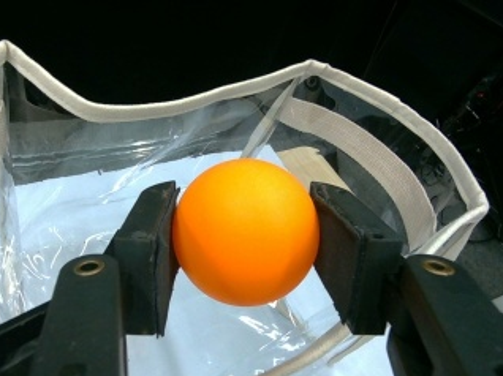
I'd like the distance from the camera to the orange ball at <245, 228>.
Somewhere near 8.2 centimetres.
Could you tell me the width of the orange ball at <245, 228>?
3.8 centimetres or so.
